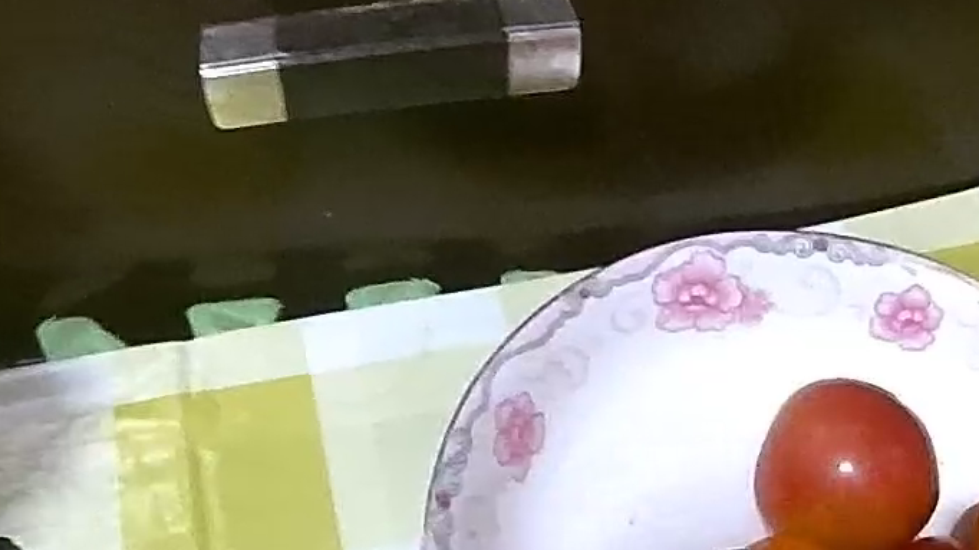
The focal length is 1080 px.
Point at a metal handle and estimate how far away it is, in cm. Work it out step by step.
Pixel: (501, 43)
Edges: (200, 77), (580, 34)
Size in the image = sqrt((580 - 200)**2 + (77 - 34)**2) = 382 px
True size ~ 8.9 cm
Distance = focal length * true size / size in the image = 1080 * 8.9 / 382 = 25.2 cm
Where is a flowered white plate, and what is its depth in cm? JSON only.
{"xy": [612, 427], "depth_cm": 26.2}
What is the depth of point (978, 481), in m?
0.242
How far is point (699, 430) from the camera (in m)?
0.264
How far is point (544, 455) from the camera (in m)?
0.254
